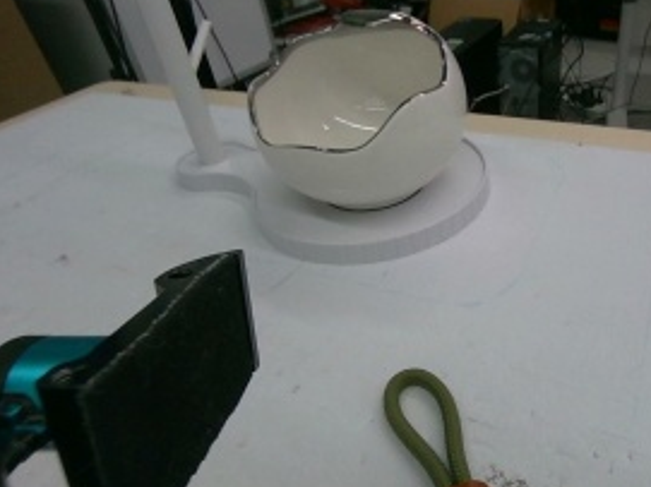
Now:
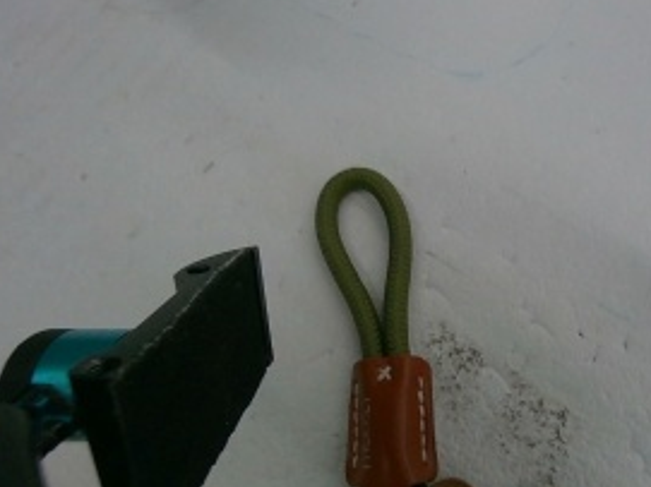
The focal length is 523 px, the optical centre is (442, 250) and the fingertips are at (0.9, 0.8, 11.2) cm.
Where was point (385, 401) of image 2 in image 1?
out of view
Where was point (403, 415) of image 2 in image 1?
out of view
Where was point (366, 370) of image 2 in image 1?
out of view
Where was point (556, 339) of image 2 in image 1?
[578, 462]
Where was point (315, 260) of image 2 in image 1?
[388, 437]
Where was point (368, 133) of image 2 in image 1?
[410, 349]
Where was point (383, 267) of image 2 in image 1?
[441, 433]
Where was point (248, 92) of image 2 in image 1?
[319, 336]
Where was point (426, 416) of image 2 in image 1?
out of view
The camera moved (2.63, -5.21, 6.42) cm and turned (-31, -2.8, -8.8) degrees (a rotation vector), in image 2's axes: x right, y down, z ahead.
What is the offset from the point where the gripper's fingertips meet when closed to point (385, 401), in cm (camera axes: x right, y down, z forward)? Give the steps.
In image 1: out of view, so can't triangulate
Estimated depth ≈ 13.8 cm
Right of the camera = (x - centre x) * depth / focal length = (385 - 442) * 13.8 / 523 = -1.5 cm
Down from the camera = (y - centre y) * depth / focal length = (401 - 250) * 13.8 / 523 = 4.0 cm
From the fingertips = (right, down, depth) - fingertips = (-1.5, 4.0, 13.8) - (0.9, 0.8, 11.2) = (-2.4, 3.2, 2.6) cm
If I closed now, would that point be between the fingertips? no
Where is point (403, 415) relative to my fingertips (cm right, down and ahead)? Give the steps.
In image 1: out of view, so can't triangulate
Estimated depth ≈ 13.6 cm
Right of the camera = (x - centre x) * depth / focal length = (403 - 442) * 13.6 / 523 = -1.0 cm
Down from the camera = (y - centre y) * depth / focal length = (415 - 250) * 13.6 / 523 = 4.3 cm
From the fingertips = (right, down, depth) - fingertips = (-1.0, 4.3, 13.6) - (0.9, 0.8, 11.2) = (-1.9, 3.5, 2.4) cm
If I closed now, would that point be between the fingertips? no
